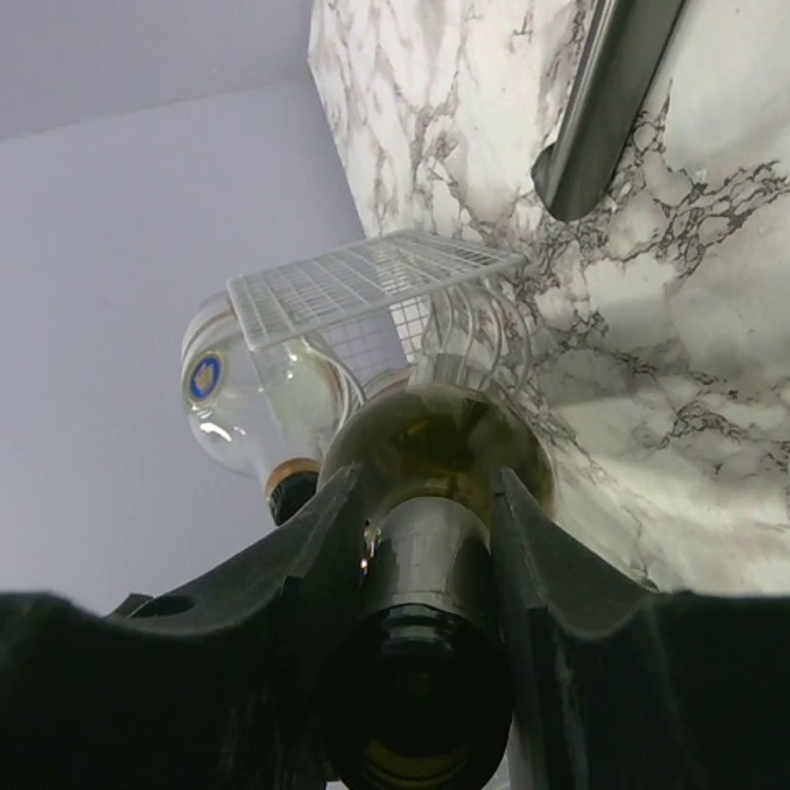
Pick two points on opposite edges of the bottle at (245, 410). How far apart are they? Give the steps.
Physical span ~ 8.6 cm
Edges: (206, 451), (316, 340)
Span in the image = sqrt((316 - 206)**2 + (451 - 340)**2) = 156 px
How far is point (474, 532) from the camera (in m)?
0.135
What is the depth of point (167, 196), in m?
0.692
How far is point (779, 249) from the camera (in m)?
0.187
